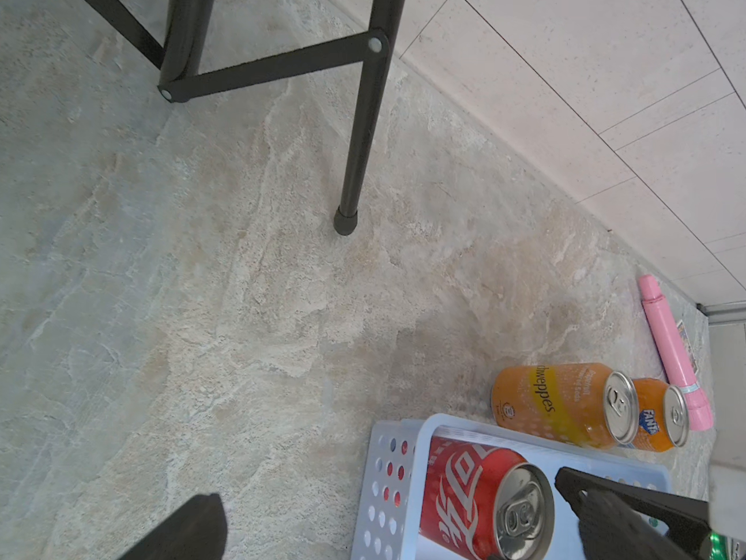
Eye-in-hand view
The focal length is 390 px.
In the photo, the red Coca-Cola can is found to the right of the gripper.
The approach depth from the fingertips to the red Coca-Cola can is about 73 mm.
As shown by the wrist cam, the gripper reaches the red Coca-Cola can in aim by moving down.
